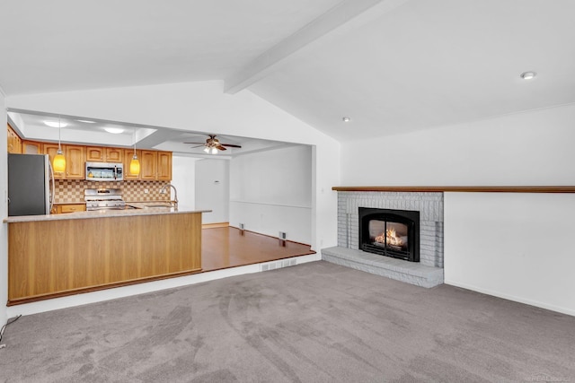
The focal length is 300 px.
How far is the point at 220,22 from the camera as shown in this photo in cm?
234

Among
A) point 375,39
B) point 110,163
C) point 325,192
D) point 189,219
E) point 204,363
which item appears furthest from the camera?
point 110,163

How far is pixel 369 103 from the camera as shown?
13.8 feet

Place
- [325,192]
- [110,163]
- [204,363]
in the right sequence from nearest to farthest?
[204,363] < [325,192] < [110,163]

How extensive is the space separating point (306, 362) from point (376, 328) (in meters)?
0.90

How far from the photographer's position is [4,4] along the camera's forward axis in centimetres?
140

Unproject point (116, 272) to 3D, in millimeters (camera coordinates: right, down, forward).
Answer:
(-2136, 1009, 3742)

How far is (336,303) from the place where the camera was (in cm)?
350

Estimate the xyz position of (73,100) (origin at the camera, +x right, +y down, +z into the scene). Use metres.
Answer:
(-2.39, -1.01, 3.34)

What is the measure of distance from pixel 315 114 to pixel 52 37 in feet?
11.9

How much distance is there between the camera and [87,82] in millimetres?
3105

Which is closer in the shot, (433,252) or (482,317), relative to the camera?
(482,317)

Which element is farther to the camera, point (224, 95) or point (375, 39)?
point (224, 95)

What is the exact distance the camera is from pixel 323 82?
3.91 m

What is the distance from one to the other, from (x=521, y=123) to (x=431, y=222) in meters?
1.69

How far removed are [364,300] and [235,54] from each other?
3.20 m

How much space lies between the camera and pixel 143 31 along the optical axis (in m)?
2.15

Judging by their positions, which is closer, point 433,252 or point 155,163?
point 433,252

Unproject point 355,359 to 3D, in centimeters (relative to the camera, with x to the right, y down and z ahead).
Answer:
(54, 133, 237)

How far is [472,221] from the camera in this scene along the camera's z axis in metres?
4.01

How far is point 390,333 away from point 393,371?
597mm

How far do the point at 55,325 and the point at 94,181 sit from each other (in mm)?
4773

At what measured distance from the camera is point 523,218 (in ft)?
11.6
